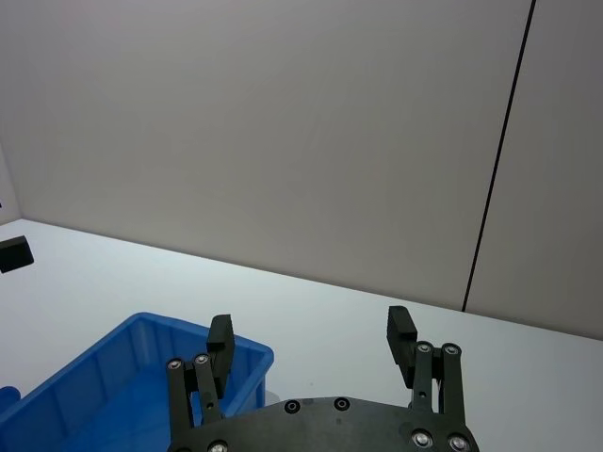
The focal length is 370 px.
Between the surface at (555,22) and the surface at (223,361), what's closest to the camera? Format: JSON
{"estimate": "surface at (223,361)"}
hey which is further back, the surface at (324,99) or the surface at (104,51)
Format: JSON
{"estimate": "surface at (104,51)"}
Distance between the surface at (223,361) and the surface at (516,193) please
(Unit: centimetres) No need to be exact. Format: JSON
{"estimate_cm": 47}
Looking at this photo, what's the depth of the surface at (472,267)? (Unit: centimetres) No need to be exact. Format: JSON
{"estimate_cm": 54}
